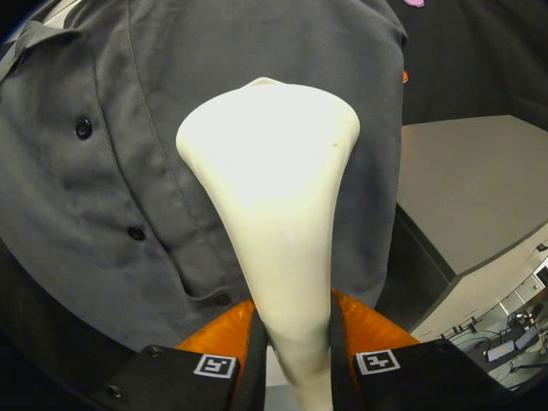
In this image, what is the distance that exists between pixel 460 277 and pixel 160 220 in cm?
25.8

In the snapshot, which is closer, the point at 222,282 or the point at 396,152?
the point at 396,152

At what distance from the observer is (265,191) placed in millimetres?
110

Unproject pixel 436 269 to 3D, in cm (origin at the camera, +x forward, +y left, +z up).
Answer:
(17.6, -14.8, -7.0)

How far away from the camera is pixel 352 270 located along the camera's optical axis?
0.730ft

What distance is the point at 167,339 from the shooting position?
257mm

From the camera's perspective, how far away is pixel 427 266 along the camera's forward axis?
19.0 cm

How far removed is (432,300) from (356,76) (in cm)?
24.4

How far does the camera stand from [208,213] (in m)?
0.178

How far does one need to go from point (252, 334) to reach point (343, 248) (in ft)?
0.449

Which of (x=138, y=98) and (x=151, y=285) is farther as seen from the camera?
(x=151, y=285)

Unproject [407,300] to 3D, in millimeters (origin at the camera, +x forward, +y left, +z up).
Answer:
(240, -161, -137)

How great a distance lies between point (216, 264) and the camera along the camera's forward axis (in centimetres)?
20.0

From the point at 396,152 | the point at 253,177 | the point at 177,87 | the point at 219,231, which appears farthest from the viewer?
the point at 219,231

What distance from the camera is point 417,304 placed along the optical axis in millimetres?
216

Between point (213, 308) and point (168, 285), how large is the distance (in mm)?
55

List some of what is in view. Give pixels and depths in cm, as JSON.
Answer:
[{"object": "button placket", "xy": [114, 182], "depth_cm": 14.9}, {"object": "dark grey button-up shirt", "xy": [167, 93], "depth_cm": 13.2}, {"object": "white garment steamer", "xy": [273, 204], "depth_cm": 11.0}, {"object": "grey table", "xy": [479, 182], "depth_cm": 22.2}]

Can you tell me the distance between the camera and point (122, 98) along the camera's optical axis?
0.413 feet
